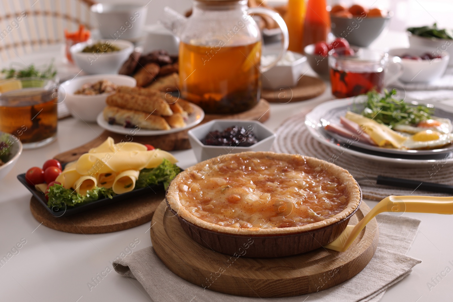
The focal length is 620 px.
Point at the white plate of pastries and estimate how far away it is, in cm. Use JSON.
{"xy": [147, 112], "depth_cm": 104.5}
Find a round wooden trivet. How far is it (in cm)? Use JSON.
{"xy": [260, 270], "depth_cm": 69.3}
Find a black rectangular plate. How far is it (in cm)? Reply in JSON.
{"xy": [90, 204], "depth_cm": 80.6}
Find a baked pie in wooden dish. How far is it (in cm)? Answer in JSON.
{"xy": [264, 203], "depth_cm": 74.6}
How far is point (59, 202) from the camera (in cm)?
79.6
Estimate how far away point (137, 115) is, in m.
1.042
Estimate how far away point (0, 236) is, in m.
0.799
